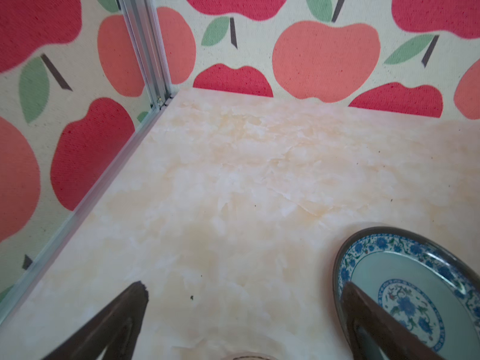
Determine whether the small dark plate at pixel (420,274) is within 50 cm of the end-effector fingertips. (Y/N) Y
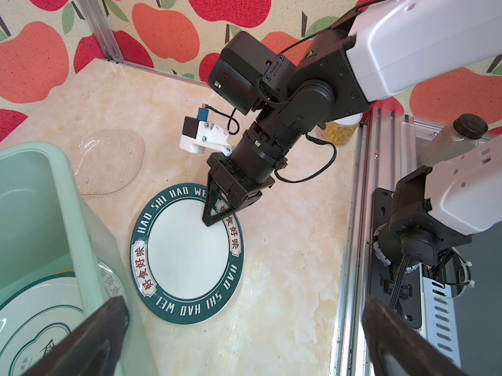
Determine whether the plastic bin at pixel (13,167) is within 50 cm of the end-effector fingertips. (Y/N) Y
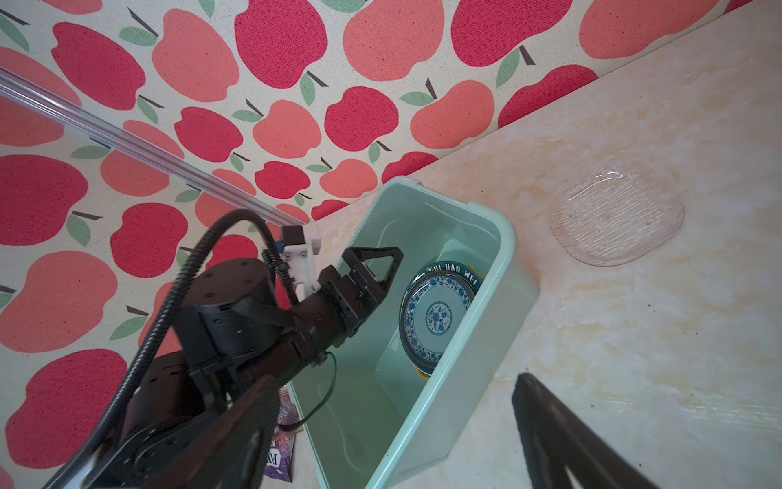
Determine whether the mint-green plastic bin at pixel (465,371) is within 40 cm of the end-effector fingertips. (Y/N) Y
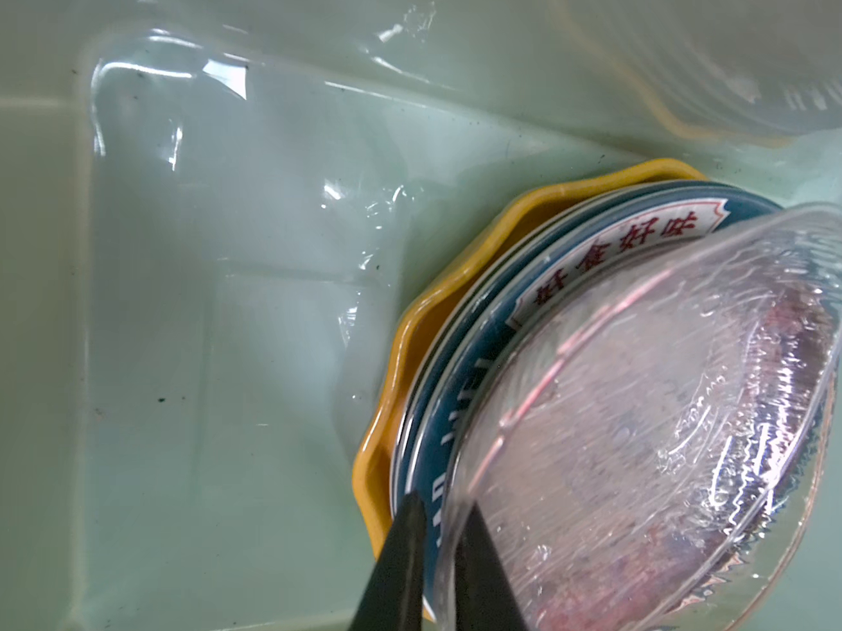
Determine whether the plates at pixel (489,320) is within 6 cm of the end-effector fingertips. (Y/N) Y
